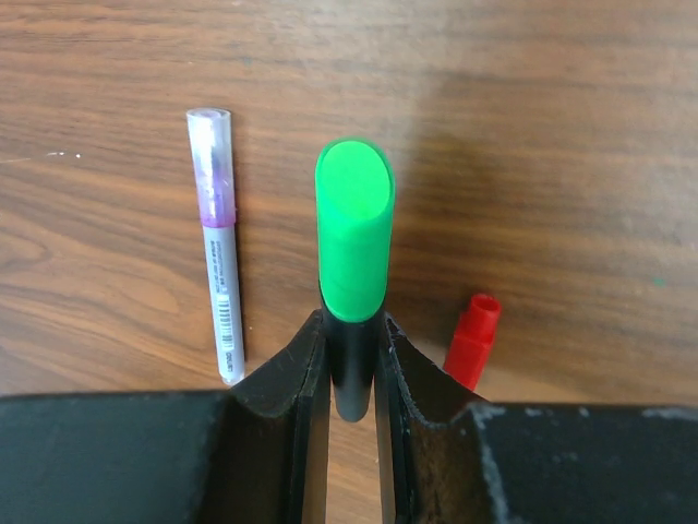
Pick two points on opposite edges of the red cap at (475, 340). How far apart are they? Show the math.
Physical size ≈ 1.2 cm
Edge pixels: (453, 333), (491, 346)
Size in pixels = √((491 - 453)² + (346 - 333)²) = 40 px
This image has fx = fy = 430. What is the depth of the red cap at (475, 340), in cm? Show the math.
Depth = focal length · physical size / size in pixels = 430 · 1.2 / 40 = 12.9 cm
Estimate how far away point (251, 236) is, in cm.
16.0
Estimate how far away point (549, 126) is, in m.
0.106
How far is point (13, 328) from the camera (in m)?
0.274
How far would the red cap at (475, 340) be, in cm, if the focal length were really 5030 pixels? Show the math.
Depth = focal length · physical size / size in pixels = 5030 · 1.2 / 40 = 150.9 cm
